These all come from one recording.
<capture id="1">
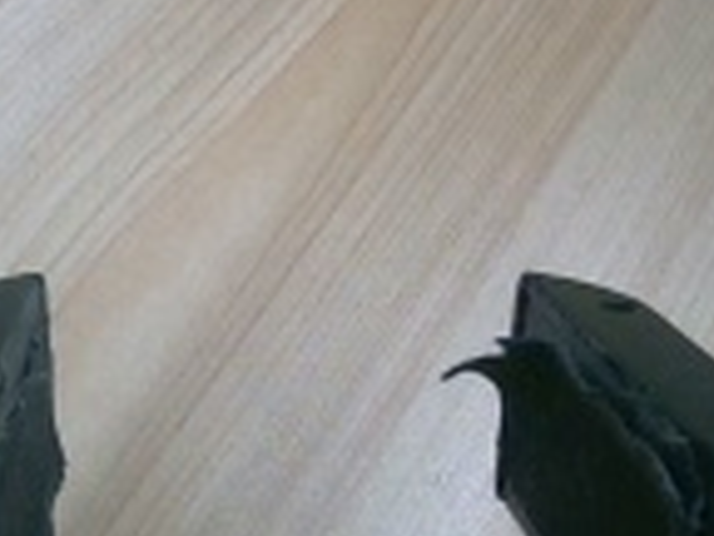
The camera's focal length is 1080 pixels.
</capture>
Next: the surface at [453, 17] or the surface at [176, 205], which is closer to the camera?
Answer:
The surface at [176, 205]
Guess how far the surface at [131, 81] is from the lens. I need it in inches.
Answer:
7.0in
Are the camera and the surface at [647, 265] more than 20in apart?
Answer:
No
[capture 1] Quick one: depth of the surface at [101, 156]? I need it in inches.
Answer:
6.7in
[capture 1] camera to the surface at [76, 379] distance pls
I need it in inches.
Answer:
6.2in
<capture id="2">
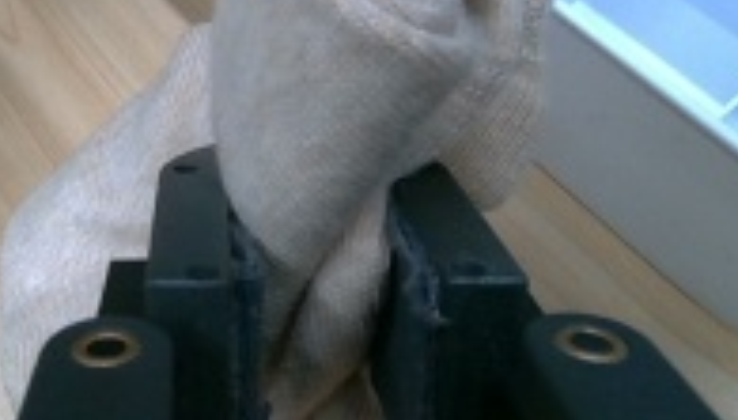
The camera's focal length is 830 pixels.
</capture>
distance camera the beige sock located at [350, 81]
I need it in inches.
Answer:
2.9in
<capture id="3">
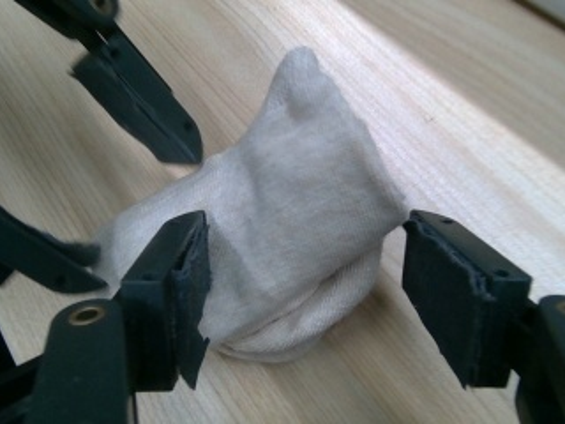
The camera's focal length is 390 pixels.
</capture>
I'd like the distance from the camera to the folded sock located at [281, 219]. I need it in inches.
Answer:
3.6in
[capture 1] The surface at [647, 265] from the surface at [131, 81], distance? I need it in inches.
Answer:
3.7in
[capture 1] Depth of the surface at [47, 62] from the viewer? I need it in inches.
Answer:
6.8in
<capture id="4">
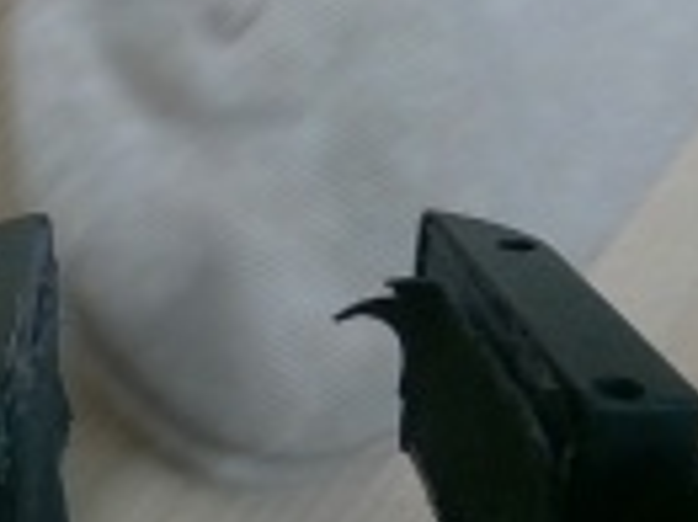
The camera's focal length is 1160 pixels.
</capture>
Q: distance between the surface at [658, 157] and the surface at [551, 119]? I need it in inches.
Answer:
0.7in
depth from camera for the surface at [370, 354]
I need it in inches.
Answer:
5.7in
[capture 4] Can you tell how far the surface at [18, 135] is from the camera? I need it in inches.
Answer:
5.1in
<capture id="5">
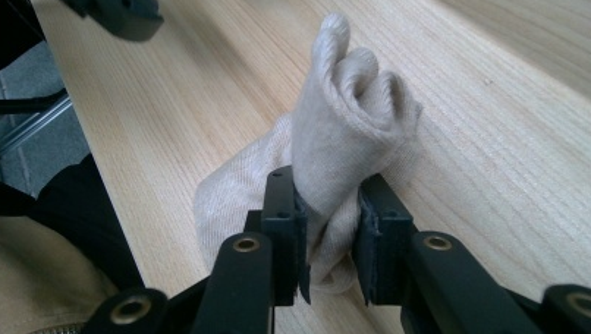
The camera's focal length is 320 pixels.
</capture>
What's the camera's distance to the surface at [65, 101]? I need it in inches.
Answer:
45.9in
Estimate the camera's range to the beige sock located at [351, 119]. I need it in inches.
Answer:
2.8in
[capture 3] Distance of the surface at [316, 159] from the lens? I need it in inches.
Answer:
3.5in
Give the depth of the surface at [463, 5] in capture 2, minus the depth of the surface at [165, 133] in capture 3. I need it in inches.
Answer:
-1.1in
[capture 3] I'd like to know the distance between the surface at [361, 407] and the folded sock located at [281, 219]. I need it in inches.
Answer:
2.3in
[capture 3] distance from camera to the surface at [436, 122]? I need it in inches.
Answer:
5.3in
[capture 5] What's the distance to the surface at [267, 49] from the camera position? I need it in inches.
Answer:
6.2in
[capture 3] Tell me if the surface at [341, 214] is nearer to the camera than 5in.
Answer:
Yes
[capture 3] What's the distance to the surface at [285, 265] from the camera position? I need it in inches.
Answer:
3.6in
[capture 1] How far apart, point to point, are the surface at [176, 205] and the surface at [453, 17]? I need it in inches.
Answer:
2.5in
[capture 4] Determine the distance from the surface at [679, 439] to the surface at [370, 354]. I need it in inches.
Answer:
2.7in
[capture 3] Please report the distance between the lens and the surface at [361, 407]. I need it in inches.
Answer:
4.2in
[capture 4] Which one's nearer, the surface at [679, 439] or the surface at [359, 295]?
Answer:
The surface at [679, 439]
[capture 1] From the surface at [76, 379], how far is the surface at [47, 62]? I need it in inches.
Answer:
2.1in
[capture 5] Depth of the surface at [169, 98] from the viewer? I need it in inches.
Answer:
6.5in
